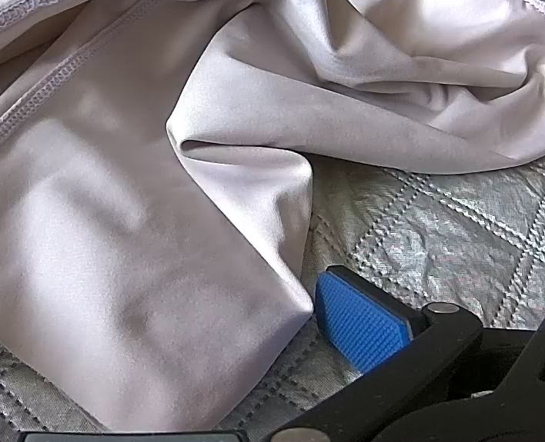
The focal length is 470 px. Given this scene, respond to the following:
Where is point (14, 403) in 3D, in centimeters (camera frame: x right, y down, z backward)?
(-6.1, 5.0, -10.5)

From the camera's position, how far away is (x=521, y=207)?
0.194 meters

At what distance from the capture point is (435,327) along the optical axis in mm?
101

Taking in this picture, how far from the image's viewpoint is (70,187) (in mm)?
115

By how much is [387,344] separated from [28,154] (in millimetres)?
103

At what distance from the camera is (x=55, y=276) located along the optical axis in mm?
108

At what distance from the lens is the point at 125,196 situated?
119mm

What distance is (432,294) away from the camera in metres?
0.157

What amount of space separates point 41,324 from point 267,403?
2.46 inches

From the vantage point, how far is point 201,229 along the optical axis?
139mm

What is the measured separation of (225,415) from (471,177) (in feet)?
0.458

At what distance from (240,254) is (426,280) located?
0.066 m

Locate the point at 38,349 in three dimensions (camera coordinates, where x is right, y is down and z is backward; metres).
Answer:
(-0.054, 0.033, -0.104)

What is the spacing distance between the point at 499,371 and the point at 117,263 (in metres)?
0.094

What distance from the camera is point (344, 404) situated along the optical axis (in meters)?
0.077

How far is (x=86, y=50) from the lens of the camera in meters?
0.127

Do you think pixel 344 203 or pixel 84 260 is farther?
pixel 344 203

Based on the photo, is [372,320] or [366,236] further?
[366,236]

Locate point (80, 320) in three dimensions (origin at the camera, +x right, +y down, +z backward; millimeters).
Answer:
(-43, 25, -106)

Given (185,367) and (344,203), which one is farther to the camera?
(344,203)

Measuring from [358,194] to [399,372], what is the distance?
0.314ft
